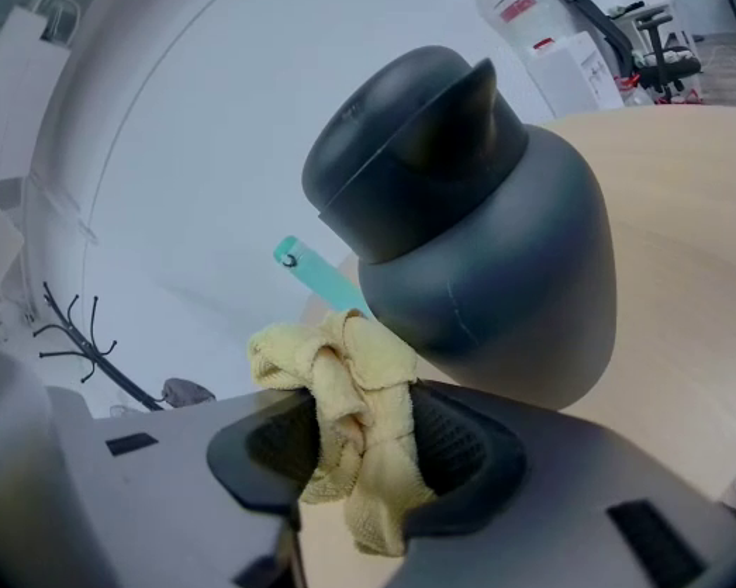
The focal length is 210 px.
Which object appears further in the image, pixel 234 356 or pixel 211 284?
pixel 234 356

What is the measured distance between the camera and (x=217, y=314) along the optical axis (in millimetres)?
1092

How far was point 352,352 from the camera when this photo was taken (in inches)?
3.78

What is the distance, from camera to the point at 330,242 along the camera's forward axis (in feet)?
3.228

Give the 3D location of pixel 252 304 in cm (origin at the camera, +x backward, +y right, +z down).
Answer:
(-108.2, -62.0, 6.5)

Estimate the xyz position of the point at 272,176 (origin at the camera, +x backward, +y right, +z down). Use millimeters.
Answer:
(-834, -432, -522)

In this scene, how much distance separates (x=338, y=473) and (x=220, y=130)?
1237 millimetres

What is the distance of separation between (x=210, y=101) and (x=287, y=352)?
1280 millimetres

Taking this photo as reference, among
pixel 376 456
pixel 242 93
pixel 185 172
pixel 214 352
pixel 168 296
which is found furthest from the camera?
pixel 214 352

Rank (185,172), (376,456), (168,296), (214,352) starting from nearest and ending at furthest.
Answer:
(376,456) < (185,172) < (168,296) < (214,352)

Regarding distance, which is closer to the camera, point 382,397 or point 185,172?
point 382,397

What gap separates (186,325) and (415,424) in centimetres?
154.6

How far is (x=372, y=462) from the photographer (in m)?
0.088

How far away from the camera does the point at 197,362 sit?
1.232m

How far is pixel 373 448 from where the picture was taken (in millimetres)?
90

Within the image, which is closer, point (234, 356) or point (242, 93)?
point (242, 93)

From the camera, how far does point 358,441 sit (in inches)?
3.59

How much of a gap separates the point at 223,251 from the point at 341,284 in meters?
0.877

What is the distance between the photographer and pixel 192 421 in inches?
2.18

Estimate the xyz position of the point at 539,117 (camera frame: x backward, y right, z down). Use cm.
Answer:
(-73.7, 92.2, -91.1)

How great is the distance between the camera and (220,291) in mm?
1038

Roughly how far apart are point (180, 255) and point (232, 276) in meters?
0.341

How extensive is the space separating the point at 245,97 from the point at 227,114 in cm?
11.6
